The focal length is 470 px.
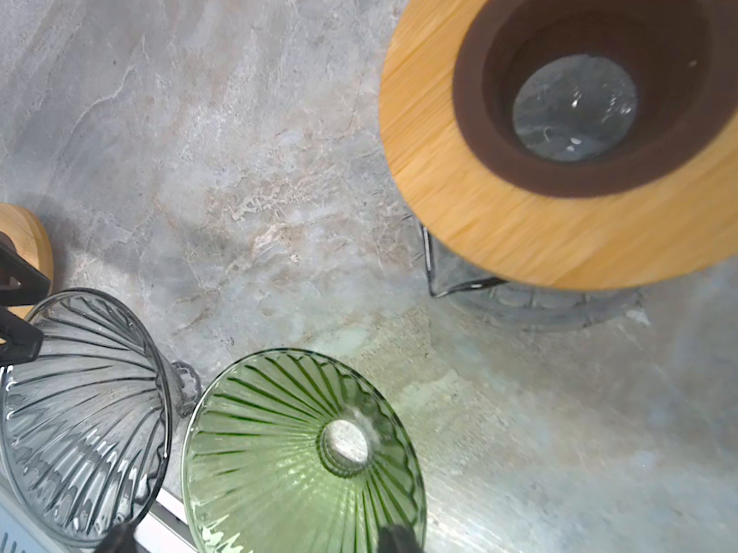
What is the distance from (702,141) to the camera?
0.400ft

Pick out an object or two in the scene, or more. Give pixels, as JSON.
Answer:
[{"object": "clear glass carafe", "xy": [532, 303]}]

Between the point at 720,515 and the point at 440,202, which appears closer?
the point at 440,202

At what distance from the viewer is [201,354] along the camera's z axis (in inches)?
10.51

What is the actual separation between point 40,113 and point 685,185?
1.275 ft

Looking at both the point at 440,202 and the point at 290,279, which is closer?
the point at 440,202

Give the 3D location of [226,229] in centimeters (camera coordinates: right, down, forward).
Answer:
(-8.8, -2.6, 27.0)

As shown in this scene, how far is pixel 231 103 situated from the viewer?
0.276 m

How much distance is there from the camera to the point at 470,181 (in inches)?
5.20

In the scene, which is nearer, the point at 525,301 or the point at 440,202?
the point at 440,202

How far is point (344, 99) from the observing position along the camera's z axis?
260mm

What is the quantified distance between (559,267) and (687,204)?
0.027 metres

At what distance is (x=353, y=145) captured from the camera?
0.841ft

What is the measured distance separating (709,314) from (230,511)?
20.4 cm

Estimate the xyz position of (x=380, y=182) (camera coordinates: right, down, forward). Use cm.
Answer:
(0.2, -4.5, 25.1)

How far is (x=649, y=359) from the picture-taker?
0.221m

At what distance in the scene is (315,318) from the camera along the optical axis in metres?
0.253

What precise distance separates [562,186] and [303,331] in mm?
159
